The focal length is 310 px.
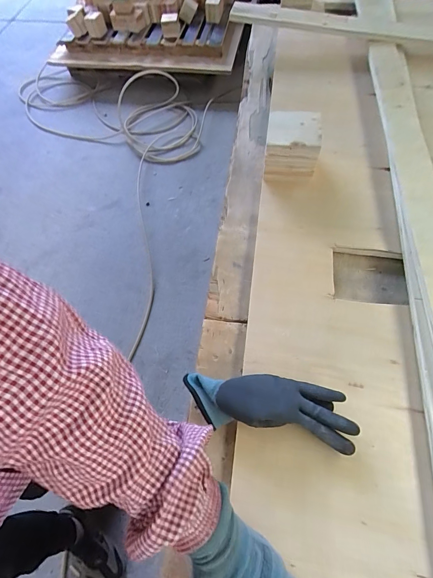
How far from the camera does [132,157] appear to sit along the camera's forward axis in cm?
156.8

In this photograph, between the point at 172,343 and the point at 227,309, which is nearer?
the point at 227,309

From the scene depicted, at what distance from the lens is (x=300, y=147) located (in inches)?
21.09

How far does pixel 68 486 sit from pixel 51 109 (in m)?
2.045

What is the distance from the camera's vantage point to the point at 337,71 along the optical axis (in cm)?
81.2

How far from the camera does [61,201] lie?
1477mm

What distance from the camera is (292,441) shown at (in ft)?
1.262

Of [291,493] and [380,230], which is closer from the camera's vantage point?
[291,493]

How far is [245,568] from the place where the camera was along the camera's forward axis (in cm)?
27.1

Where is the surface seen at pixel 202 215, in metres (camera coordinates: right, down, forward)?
(-0.060, -0.321, 1.380)

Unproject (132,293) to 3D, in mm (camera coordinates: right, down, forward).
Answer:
(-321, 16, 1207)

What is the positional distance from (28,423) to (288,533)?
1.002 ft

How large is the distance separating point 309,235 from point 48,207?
4.521ft

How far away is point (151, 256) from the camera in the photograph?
1297 millimetres

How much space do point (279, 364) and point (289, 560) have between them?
0.208 meters

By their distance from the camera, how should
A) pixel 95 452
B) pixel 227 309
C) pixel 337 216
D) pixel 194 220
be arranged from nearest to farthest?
1. pixel 95 452
2. pixel 227 309
3. pixel 337 216
4. pixel 194 220

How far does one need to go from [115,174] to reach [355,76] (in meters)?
1.111

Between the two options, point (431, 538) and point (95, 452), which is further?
point (431, 538)

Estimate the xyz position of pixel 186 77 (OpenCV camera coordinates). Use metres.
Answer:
(-0.182, -1.288, 1.917)

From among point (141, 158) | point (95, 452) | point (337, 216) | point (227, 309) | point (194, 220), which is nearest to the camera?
point (95, 452)

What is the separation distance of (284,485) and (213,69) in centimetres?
194.4

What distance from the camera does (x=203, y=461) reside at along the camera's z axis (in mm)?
264

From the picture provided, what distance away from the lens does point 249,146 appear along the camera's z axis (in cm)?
67.5
